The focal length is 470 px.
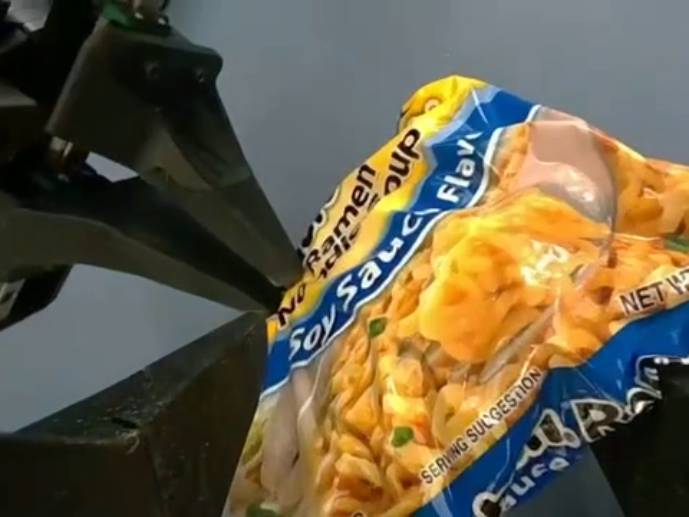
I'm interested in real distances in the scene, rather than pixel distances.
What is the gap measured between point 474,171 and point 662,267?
0.046m

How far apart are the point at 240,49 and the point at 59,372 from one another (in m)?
0.217

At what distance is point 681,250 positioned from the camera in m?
0.078

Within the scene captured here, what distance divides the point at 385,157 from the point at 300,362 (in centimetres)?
6.1

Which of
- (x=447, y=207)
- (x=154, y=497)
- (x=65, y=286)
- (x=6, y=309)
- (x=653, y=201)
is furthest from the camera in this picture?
(x=65, y=286)

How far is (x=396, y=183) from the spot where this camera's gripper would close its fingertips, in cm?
4.2

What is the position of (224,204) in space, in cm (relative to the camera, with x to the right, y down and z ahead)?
(-3.4, -1.6, 13.8)

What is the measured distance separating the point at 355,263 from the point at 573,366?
0.059 metres

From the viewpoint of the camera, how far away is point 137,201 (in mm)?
147

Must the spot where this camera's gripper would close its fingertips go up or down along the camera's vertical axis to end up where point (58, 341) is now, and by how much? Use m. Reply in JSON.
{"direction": "down", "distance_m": 0.034}

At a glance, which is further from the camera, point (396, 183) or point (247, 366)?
point (396, 183)

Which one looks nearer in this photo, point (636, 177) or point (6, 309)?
point (636, 177)

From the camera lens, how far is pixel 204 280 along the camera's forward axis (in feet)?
0.469

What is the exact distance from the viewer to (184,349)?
8.6 cm

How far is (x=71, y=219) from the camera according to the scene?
0.135 meters

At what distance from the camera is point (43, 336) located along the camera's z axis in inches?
12.49

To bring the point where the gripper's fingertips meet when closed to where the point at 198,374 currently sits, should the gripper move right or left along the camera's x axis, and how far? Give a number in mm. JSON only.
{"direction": "left", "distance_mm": 41}

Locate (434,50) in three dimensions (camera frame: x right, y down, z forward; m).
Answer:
(0.033, -0.075, 0.166)

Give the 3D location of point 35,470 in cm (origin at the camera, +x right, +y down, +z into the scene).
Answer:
(-2.8, 1.9, 4.4)

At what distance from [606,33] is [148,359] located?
232mm

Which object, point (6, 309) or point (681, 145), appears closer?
point (681, 145)

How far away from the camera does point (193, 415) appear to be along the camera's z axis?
0.073m

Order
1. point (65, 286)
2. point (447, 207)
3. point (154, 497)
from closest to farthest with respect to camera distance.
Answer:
1. point (154, 497)
2. point (447, 207)
3. point (65, 286)

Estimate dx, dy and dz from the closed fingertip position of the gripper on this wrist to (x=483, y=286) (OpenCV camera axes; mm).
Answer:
(10, -12, -16)

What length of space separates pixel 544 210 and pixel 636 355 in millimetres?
33

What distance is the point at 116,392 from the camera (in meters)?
0.071

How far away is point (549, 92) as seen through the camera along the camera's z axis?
0.136 meters
